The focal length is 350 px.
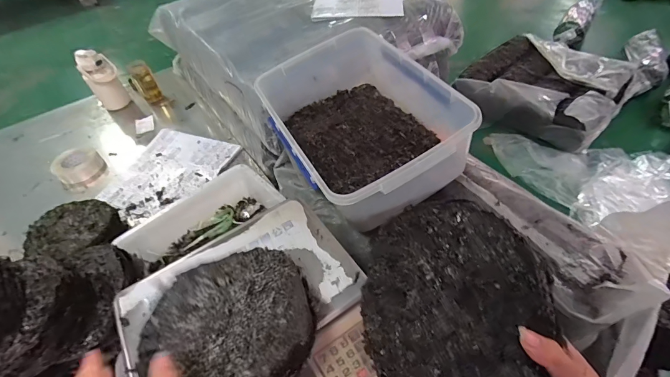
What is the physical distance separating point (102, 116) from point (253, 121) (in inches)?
31.77

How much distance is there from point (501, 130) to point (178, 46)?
67.10 inches

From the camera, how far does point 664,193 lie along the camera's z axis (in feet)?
5.07

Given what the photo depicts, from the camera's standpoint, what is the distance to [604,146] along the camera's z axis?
1.84 m

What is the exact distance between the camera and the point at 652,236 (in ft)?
2.20

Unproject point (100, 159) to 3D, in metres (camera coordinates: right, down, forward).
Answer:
(-0.755, -0.093, 1.185)

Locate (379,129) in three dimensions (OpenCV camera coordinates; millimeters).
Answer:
(97, -124, 746)

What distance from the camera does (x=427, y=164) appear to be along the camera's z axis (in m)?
0.56

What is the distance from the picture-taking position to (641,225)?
2.226 ft

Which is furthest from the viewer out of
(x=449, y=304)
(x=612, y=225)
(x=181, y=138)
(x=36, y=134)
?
(x=36, y=134)

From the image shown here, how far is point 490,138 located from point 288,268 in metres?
1.76

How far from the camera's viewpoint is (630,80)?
192.1 centimetres

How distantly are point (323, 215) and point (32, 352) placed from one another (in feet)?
1.72

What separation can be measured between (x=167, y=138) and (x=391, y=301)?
1.08 m

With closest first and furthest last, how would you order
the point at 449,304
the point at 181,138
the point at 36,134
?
the point at 449,304
the point at 181,138
the point at 36,134

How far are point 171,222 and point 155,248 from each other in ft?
0.23

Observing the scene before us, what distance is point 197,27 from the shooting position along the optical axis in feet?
3.58

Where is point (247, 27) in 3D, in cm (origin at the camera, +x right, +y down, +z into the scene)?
(-25.4, -47.4, 105.7)

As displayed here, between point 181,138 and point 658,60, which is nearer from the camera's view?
point 181,138

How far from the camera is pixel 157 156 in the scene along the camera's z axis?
1.18 metres

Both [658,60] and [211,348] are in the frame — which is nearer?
[211,348]

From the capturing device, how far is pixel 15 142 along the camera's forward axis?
1.33 metres
